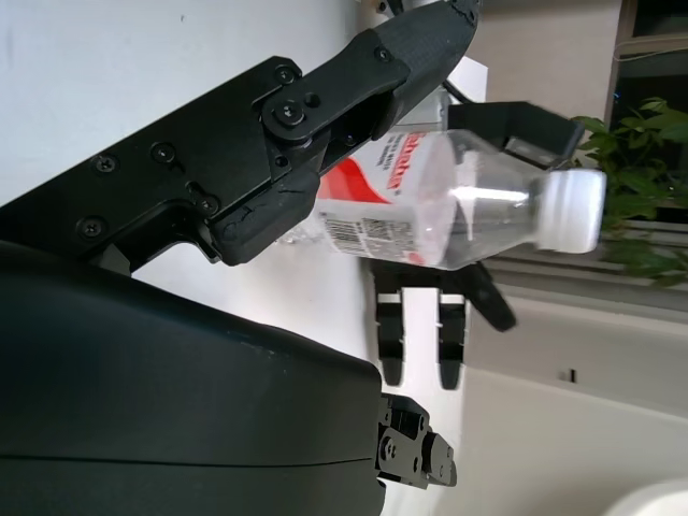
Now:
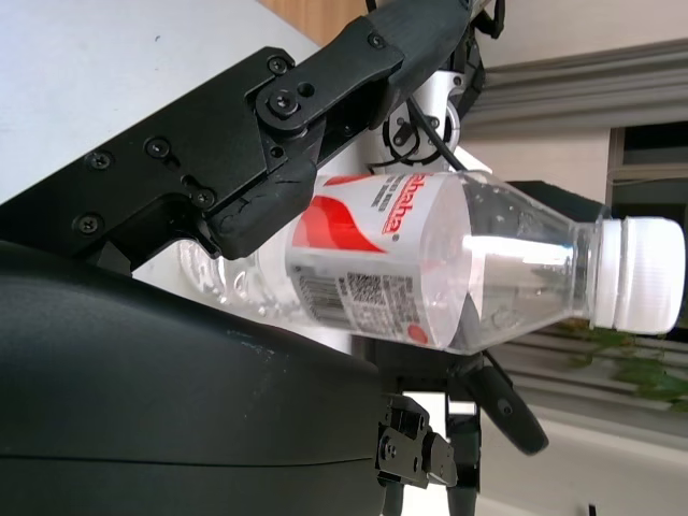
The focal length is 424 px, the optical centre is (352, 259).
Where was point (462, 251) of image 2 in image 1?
[447, 200]
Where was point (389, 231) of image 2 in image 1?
[392, 187]
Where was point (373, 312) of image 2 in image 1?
[382, 244]
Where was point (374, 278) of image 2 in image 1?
[382, 222]
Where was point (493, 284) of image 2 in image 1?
[470, 222]
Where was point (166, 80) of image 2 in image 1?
[196, 58]
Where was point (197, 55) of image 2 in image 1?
[216, 28]
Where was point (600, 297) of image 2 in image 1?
[543, 231]
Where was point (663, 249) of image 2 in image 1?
[587, 198]
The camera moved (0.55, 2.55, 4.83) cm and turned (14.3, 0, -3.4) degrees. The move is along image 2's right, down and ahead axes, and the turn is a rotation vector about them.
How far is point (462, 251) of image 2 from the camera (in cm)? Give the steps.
Match in image 1: (447, 200)
Lens distortion: small
Without the rotation = (447, 200) rotated by (-14.3, 0, 3.4) degrees = (447, 312)
Disparity in y = 312 − 251 = 61 px
Pixels from centre = 312 − 259 = 53 px
Depth = (focal length × move down − pixels from centre × move ahead) ÷ disparity = (424 × 2.55 − 53 × 4.83) ÷ 61 = (1081.2 − 255.99) ÷ 61 = 825.21 ÷ 61 = 13.5 cm
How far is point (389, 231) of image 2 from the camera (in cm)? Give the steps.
Match in image 1: (392, 187)
Lens distortion: small
Without the rotation = (392, 187) rotated by (-14.3, 0, 3.4) degrees = (393, 296)
Disparity in y = 296 − 231 = 65 px
Pixels from centre = 296 − 259 = 37 px
Depth = (focal length × move down − pixels from centre × move ahead) ÷ disparity = (424 × 2.55 − 37 × 4.83) ÷ 65 = (1081.2 − 178.71) ÷ 65 = 902.49 ÷ 65 = 13.9 cm
